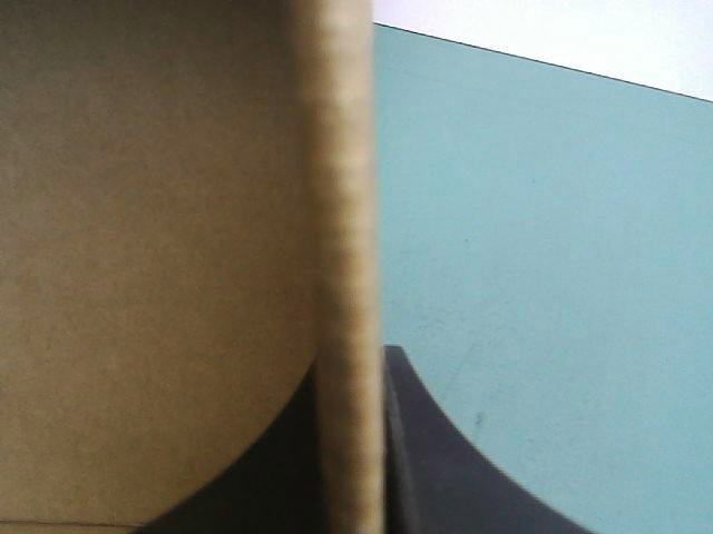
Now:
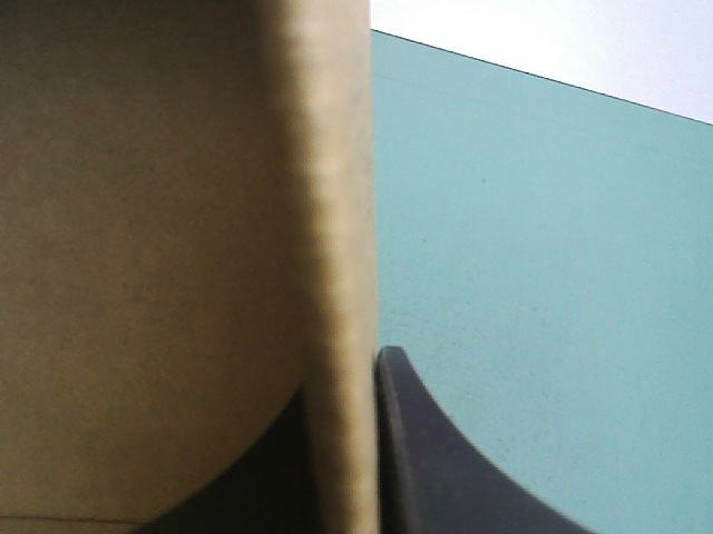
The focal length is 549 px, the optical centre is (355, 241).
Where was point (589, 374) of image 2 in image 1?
[635, 381]
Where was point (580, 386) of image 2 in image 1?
[624, 393]
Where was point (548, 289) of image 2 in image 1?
[595, 293]
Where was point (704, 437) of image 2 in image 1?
out of view
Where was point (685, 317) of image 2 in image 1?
out of view
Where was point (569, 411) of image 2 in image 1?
[610, 417]
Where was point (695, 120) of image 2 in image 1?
out of view
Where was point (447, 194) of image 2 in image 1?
[492, 195]
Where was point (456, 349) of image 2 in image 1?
[491, 349]
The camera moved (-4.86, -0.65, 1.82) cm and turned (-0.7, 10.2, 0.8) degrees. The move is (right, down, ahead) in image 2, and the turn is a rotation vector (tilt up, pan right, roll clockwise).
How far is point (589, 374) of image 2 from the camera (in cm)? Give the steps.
Match in image 1: (635, 381)
Lens distortion: small
Corrected for the turn = (635, 381) rotated by (0.7, -10.2, -0.8) degrees = (522, 361)
Disparity in x = 522 − 589 = -67 px
Pixels from centre = 522 − 355 = 167 px
Depth = (focal length × move right − pixels from centre × move ahead) ÷ disparity = (549 × (-4.86) − 167 × 1.82) ÷ (-67) = (-2668.14 − 303.94) ÷ (-67) = -2972.08 ÷ (-67) = 44.4 cm
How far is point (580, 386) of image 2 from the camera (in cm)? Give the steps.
Match in image 1: (624, 393)
Lens distortion: small
Corrected for the turn = (624, 393) rotated by (0.7, -10.2, -0.8) degrees = (513, 373)
Disparity in x = 513 − 580 = -67 px
Pixels from centre = 513 − 355 = 158 px
Depth = (focal length × move right − pixels from centre × move ahead) ÷ disparity = (549 × (-4.86) − 158 × 1.82) ÷ (-67) = (-2668.14 − 287.56) ÷ (-67) = -2955.7 ÷ (-67) = 44.1 cm
